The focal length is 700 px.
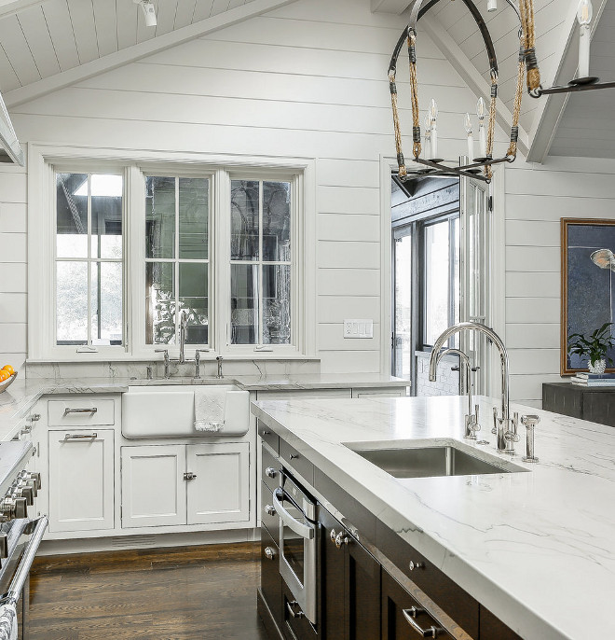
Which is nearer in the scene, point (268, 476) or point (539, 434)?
point (539, 434)

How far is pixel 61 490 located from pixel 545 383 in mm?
3098

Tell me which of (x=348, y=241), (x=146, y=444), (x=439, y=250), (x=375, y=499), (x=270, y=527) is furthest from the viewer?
(x=439, y=250)

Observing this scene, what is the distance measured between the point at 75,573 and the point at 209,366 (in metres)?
1.41

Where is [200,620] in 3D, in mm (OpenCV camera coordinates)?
(-448, 1263, 2943)

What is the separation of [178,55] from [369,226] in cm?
158

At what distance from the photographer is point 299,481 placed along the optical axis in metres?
2.25

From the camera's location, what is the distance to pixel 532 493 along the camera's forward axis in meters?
1.48

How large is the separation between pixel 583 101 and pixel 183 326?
9.07ft

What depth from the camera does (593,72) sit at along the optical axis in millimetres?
3990

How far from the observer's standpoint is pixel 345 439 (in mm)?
2104

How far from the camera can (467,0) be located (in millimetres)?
2113

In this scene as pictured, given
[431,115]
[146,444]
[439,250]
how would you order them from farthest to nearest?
[439,250] → [146,444] → [431,115]

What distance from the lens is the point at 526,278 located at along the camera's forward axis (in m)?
4.71

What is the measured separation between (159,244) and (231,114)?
0.92 metres

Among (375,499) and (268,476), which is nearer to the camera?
(375,499)

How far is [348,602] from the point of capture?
1.80m

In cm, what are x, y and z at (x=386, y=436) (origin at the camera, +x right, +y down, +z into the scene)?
(24, 36, 216)

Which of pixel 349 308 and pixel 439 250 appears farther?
pixel 439 250

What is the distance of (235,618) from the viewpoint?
2.97m

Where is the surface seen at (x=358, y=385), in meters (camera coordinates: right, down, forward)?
(0.29, 0.38, 4.02)

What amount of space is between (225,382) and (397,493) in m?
2.73

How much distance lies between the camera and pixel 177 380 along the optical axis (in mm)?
4078
